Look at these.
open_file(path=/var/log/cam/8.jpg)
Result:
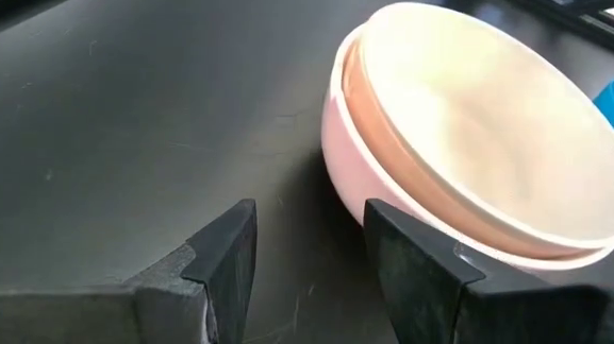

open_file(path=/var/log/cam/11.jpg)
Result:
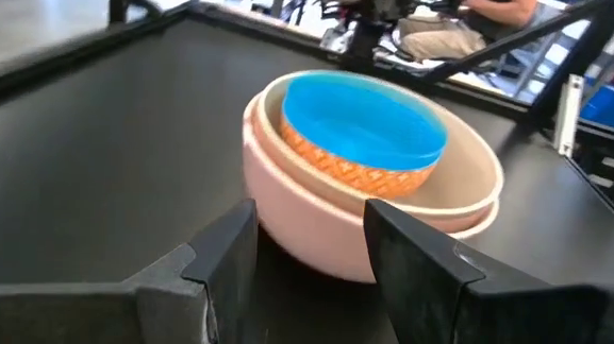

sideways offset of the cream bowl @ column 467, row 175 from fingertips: 12.4 cm to the right.
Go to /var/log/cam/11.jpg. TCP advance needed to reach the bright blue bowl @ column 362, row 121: 19.1 cm.
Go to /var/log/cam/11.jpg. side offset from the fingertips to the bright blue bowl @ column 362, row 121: 6.1 cm to the right.
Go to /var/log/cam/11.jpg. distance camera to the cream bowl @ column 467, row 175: 24.3 cm.
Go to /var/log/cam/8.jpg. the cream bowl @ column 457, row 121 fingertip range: 19.6 cm.
